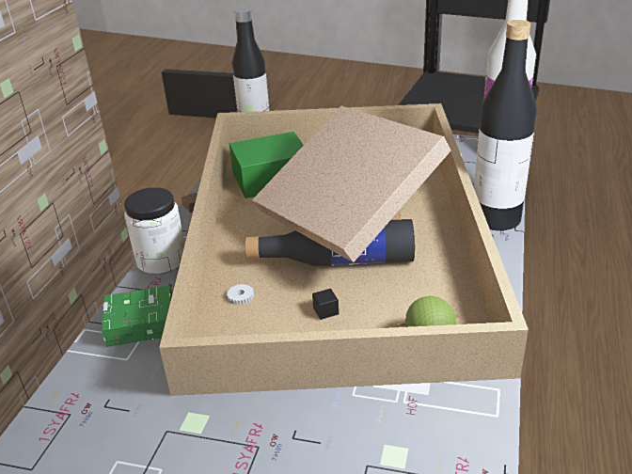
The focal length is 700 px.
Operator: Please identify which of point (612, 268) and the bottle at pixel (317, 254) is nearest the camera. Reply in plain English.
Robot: Looks like the bottle at pixel (317, 254).
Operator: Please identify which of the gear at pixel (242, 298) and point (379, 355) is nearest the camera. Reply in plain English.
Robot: Looks like point (379, 355).
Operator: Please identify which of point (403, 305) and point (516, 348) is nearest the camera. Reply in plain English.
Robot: Looks like point (516, 348).
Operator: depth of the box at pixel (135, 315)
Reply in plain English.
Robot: It's roughly 34.5 inches from the lens.
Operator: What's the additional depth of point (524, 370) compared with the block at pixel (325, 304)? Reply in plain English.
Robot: Close to 43.4 inches.
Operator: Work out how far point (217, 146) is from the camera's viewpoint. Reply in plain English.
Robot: 45.2 inches.
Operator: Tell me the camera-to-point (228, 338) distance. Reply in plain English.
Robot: 30.2 inches.
